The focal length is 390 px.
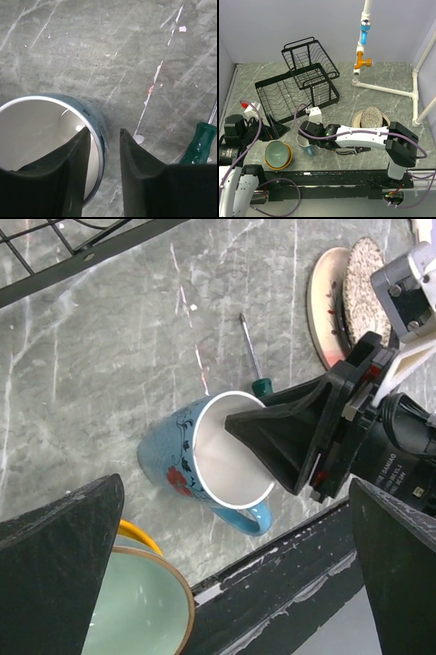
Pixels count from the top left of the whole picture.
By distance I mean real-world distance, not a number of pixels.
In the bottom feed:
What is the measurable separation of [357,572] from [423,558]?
1.536 ft

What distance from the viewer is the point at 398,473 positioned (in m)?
0.221

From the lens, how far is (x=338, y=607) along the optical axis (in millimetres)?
474

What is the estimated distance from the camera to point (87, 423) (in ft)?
1.046

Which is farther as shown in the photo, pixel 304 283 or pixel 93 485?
pixel 304 283

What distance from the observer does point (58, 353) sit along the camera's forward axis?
1.019 ft

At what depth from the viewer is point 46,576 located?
98 millimetres

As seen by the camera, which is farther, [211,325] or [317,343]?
[317,343]

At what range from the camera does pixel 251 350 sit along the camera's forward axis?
430mm

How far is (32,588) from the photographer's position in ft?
0.302

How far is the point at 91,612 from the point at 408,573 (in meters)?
0.095

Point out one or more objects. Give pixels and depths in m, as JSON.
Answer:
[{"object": "cream plate", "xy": [325, 301], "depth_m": 0.506}]

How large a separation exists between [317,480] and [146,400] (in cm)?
17.0

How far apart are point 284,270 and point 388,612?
452 mm

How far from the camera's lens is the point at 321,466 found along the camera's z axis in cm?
25.2

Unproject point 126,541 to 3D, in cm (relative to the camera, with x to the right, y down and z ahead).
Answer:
(-4.9, 5.6, 21.5)

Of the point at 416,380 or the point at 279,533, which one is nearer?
the point at 279,533

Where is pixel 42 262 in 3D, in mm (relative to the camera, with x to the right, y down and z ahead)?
(-132, -133, 308)
